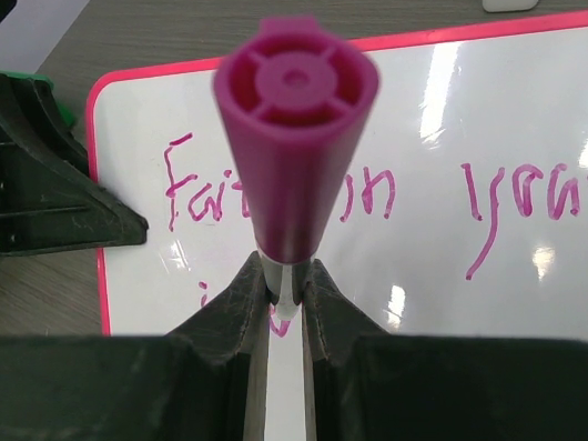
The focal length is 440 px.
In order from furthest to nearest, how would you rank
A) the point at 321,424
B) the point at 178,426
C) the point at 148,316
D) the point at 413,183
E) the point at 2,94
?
the point at 148,316 → the point at 2,94 → the point at 413,183 → the point at 321,424 → the point at 178,426

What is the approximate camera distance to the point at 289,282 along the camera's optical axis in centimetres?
10.6

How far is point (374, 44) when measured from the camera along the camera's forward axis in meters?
0.19

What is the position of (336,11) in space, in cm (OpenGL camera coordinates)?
(4.6, 22.6, -46.5)

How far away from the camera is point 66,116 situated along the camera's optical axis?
533 mm

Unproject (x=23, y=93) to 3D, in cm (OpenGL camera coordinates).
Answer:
(-17.0, 7.9, -26.9)

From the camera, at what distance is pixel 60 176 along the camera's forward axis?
24.9cm

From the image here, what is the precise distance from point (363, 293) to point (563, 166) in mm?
101

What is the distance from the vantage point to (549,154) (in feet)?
0.57

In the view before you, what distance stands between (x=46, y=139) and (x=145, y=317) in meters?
0.13

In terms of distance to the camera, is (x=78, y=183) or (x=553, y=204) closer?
(x=553, y=204)

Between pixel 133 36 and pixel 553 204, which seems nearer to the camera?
pixel 553 204

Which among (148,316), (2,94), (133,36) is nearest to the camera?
(2,94)

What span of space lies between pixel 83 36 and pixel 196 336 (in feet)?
2.27

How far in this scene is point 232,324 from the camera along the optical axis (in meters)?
0.09

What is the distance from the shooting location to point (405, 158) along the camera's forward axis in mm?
196

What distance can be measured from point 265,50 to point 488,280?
172mm

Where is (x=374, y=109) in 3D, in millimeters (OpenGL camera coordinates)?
(37, 51, -198)

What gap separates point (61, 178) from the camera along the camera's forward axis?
250 mm

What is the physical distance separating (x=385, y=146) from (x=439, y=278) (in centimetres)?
6.5

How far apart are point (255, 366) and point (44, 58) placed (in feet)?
2.60

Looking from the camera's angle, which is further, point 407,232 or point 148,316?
point 148,316

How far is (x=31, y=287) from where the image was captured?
0.45 meters
